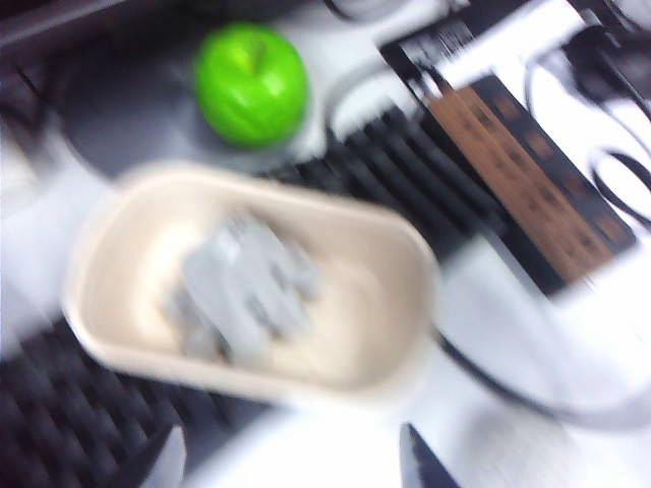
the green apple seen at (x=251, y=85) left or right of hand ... Left.
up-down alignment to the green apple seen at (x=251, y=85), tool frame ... Up by 2 centimeters.
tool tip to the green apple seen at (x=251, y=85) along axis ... 25 centimeters.
